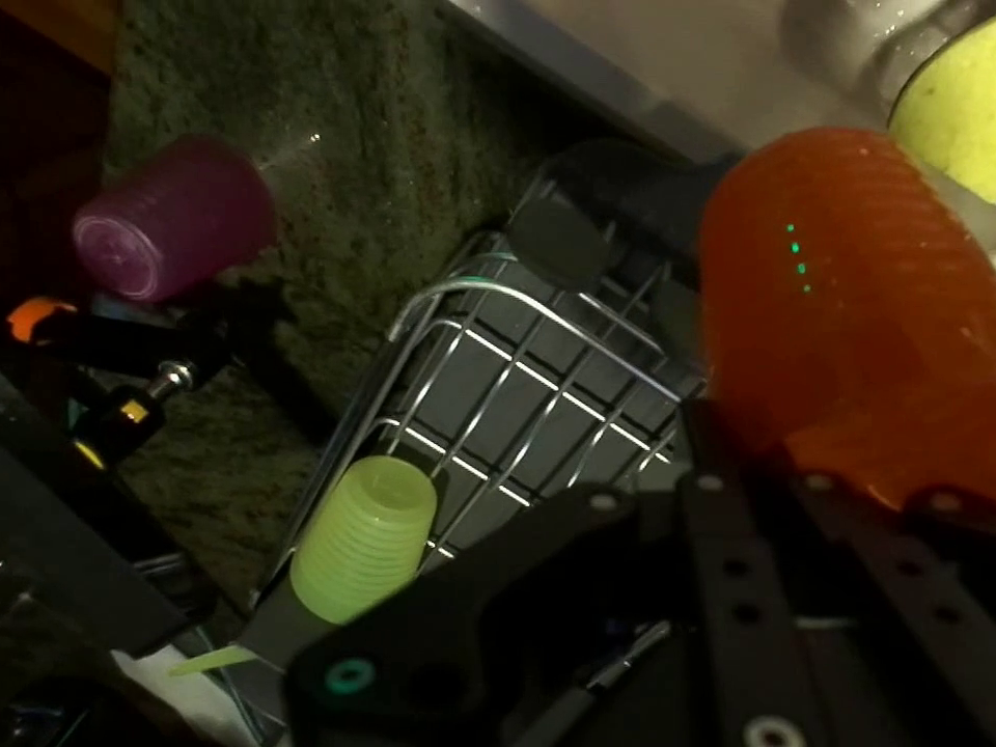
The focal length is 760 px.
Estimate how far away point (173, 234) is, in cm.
39.3
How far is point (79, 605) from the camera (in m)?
0.325
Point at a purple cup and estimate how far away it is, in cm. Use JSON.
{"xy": [174, 218], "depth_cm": 39.5}
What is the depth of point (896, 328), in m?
0.132
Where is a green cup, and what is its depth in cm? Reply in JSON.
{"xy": [365, 540], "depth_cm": 43.5}
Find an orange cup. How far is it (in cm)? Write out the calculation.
Position in the image: (865, 279)
Opposite edges: (743, 446), (988, 259)
Span in pixels = sqrt((988 - 743)**2 + (446 - 259)**2) = 308 px
Real span ~ 6.0 cm
Depth = focal length * real span / span in pixels = 760 * 6.0 / 308 = 14.8 cm
